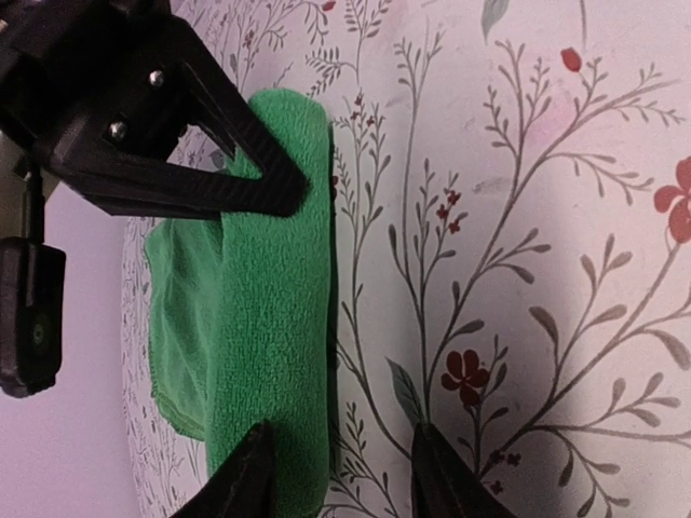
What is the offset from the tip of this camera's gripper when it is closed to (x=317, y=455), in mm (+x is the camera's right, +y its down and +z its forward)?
(-8, 15, 15)

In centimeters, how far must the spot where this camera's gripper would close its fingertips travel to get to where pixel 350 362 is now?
3.6

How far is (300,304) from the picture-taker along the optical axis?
11.6 centimetres

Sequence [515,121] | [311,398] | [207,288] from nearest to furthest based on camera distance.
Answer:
[515,121]
[311,398]
[207,288]

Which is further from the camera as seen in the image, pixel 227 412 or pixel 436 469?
pixel 227 412

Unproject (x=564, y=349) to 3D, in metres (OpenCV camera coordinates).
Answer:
(0.053, 0.023, 0.075)

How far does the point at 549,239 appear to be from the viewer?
0.081 meters

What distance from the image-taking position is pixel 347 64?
144mm

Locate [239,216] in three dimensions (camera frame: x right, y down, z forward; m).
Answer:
(-0.034, -0.012, 0.116)

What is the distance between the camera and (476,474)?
87 mm

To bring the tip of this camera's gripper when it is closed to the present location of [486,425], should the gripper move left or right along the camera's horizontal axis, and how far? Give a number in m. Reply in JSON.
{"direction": "right", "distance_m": 0.039}

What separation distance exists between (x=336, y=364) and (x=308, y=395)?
24 mm

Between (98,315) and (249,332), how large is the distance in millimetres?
493

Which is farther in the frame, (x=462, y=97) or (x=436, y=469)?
(x=462, y=97)

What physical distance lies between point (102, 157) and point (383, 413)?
0.121m

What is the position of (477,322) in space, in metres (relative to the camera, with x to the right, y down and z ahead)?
(0.036, 0.018, 0.094)

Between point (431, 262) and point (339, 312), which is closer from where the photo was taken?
point (431, 262)

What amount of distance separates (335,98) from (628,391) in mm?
146

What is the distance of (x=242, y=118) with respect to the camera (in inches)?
4.50

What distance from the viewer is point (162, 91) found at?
0.105 metres

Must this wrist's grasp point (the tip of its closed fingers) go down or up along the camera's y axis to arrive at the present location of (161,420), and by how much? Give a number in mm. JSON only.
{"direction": "down", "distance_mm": 106}

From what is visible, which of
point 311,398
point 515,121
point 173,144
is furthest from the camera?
point 173,144

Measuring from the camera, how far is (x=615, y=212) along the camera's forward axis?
0.069 meters

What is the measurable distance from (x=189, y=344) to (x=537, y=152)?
19.6 centimetres

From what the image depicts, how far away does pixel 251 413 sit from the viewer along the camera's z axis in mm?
102

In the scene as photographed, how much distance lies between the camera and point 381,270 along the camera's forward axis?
0.121 m

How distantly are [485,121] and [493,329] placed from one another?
5.9cm
